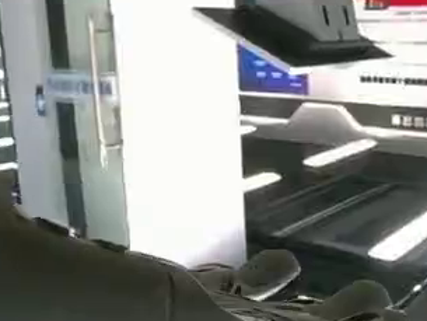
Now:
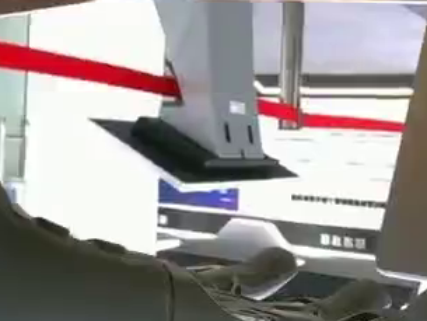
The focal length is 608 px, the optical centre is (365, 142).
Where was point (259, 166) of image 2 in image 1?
[356, 47]
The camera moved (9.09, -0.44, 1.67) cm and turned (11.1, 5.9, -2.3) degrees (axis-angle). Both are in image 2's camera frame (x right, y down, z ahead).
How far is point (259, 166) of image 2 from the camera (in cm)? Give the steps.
Same point in image 1: (356, 47)
Lens distortion: small
Without the rotation = (356, 47) rotated by (-11.1, -5.9, 2.3) degrees = (295, 164)
Disparity in x = 295 − 259 = 36 px
Pixels from centre = 295 − 365 = -70 px
Depth = (focal length × move right − pixels from centre × move ahead) ÷ disparity = (608 × 9.09 − (-70) × 1.67) ÷ 36 = (5526.72 − (-116.9)) ÷ 36 = 5643.62 ÷ 36 = 156.8 cm
